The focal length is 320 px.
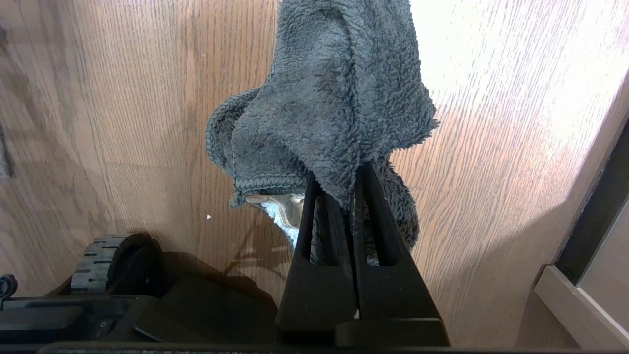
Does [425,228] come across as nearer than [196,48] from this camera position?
No

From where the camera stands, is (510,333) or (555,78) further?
(510,333)

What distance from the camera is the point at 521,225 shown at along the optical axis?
49.7cm

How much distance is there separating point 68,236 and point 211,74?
1.305ft

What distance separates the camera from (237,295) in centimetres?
52.8

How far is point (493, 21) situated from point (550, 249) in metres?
0.369

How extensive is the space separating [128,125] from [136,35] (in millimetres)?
129

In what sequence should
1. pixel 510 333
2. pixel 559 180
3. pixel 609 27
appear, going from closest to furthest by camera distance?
pixel 609 27 → pixel 559 180 → pixel 510 333

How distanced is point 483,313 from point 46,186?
0.783 metres

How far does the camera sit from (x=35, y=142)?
0.487 metres

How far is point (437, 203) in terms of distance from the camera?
1.607 feet

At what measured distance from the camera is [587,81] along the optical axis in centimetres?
41.2

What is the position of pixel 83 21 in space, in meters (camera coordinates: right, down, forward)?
(-0.301, -0.204, 0.414)

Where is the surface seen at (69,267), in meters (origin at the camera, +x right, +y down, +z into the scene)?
(-0.450, 0.164, 0.584)

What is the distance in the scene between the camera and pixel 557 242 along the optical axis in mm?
505

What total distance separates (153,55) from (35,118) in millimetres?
216

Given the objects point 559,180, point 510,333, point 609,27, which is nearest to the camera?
point 609,27

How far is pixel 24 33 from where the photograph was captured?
1.391ft

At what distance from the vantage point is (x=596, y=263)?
0.446 meters

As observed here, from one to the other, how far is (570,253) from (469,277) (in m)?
0.152

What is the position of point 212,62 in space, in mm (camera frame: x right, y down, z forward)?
(-137, -156, 426)

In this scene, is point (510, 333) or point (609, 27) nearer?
point (609, 27)

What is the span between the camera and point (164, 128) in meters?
0.468
